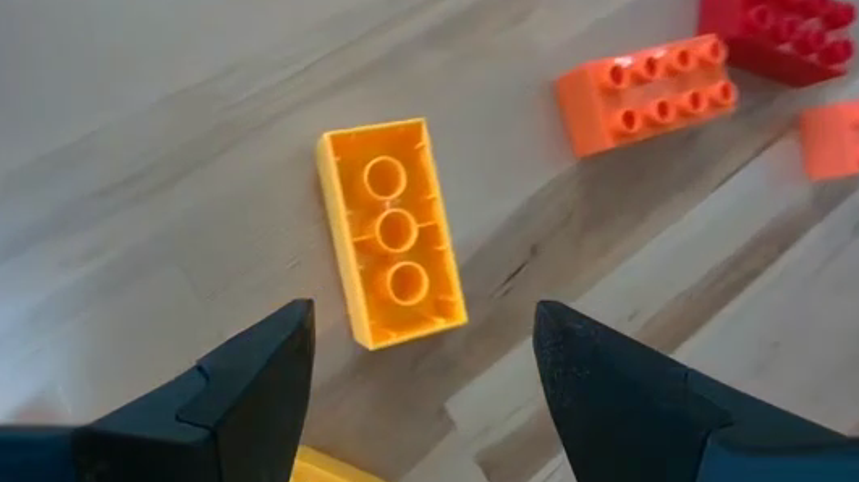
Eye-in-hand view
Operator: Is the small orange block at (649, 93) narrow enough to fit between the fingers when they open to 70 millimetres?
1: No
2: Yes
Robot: 2
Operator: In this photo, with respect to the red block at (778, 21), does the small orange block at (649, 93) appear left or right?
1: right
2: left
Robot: 2
